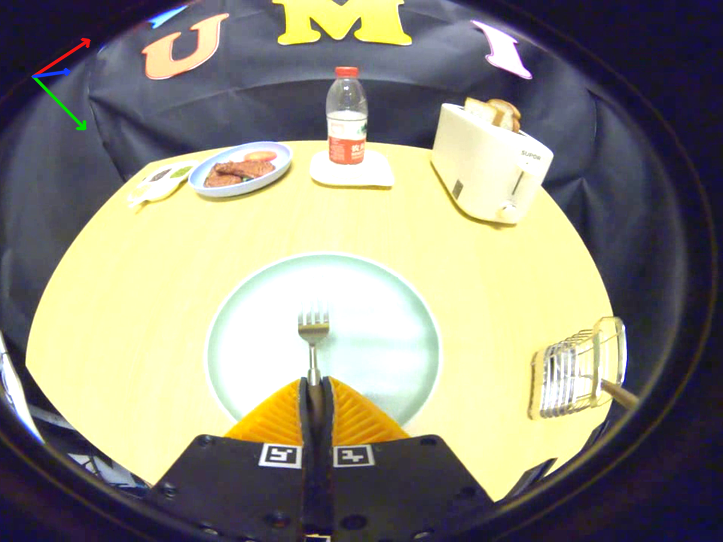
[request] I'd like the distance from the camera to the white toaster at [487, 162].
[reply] 25.6 cm
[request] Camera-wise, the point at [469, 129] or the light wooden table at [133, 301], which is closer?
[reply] The light wooden table at [133, 301]
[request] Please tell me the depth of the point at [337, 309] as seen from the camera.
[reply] 22.7 cm
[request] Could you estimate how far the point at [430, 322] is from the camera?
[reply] 20.8 cm
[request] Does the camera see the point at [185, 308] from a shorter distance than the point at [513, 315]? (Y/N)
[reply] Y
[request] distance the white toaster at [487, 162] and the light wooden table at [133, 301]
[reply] 50.3 cm
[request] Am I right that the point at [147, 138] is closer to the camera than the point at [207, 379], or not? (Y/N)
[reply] N
